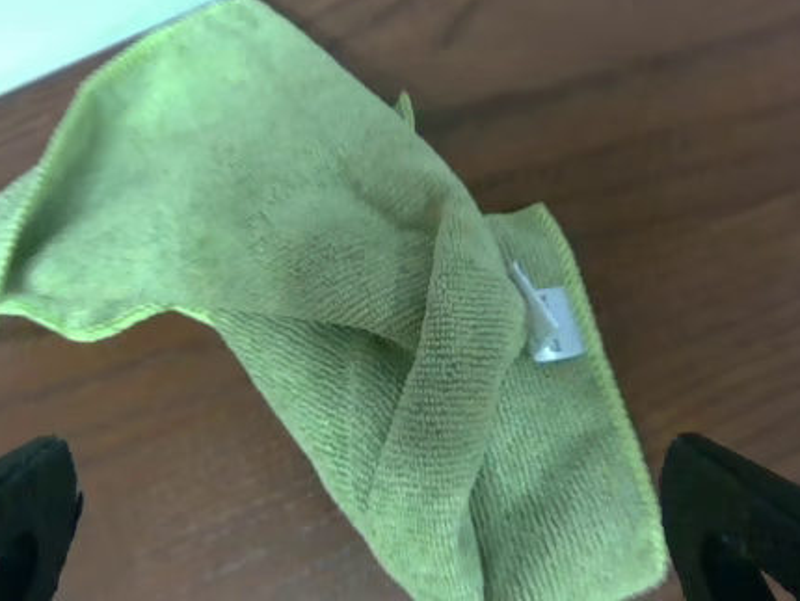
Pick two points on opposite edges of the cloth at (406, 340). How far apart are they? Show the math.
Physical size ≈ 21.2 cm
Edge pixels: (54, 134), (648, 482)
Size in pixels = √((648 - 54)² + (482 - 134)²) = 688 px
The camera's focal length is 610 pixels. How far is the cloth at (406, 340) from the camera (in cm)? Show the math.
Distance = focal length · physical size / size in pixels = 610 · 21.2 / 688 = 18.8 cm
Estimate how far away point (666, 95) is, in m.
0.20
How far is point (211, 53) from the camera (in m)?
0.23
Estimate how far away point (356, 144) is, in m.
0.18
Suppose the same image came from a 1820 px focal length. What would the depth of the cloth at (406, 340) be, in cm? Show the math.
Distance = focal length · physical size / size in pixels = 1820 · 21.2 / 688 = 56.1 cm
